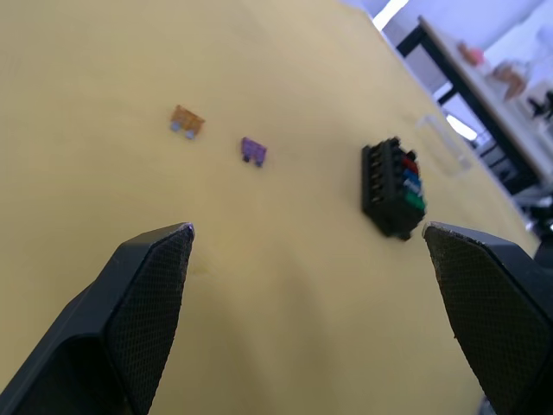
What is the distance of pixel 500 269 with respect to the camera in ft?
0.22

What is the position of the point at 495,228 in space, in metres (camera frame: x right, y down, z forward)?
(0.304, 0.029, 0.456)

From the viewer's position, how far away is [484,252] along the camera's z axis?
2.87 inches

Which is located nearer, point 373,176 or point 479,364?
point 479,364

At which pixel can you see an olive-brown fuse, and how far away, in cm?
(187,122), 20.8 cm

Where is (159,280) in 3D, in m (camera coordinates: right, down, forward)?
(-0.025, 0.016, 0.075)

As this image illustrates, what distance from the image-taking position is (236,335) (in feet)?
0.48

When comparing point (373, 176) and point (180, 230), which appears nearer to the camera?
point (180, 230)

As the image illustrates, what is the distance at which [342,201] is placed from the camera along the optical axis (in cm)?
27.3

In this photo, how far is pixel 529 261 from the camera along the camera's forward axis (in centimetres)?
6.8

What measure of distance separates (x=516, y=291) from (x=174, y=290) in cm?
7.5

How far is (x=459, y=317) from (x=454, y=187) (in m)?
0.42

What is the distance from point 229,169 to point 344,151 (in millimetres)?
147

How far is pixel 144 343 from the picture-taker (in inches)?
2.67

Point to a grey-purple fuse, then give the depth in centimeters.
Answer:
[252,151], 22.7 centimeters

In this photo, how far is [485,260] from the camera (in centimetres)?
7.2

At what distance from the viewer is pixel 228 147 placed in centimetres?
22.6

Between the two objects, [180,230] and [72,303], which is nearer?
[72,303]

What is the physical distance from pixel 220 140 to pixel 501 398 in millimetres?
195
